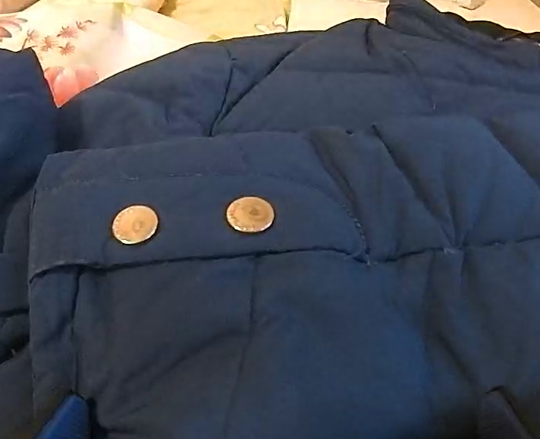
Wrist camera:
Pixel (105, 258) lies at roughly 111 mm from the camera.
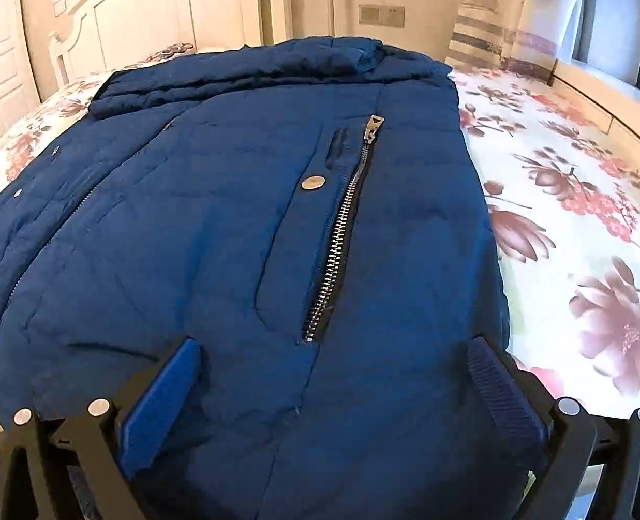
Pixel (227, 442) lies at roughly 89 mm from the camera.
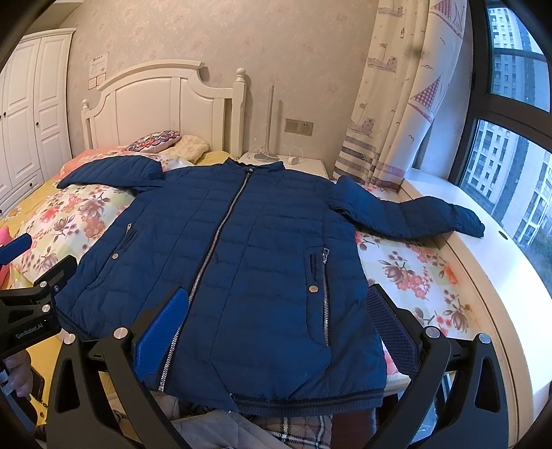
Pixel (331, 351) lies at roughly 212 mm from the camera.
